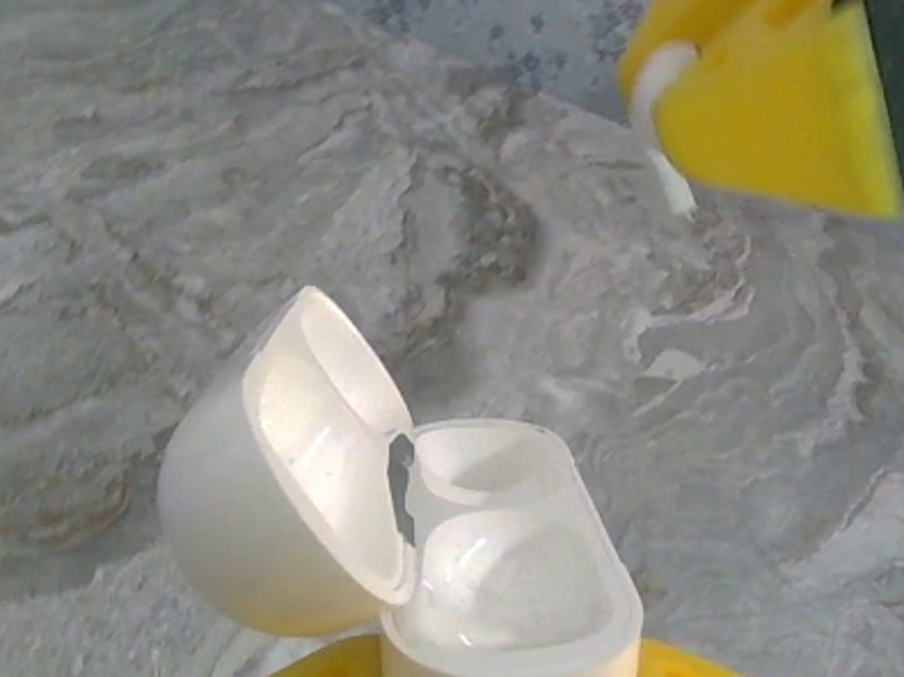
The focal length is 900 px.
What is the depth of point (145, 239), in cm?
39.2
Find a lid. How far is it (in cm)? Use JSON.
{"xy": [284, 470], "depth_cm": 6.1}
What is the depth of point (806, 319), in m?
0.493
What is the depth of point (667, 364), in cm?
42.9
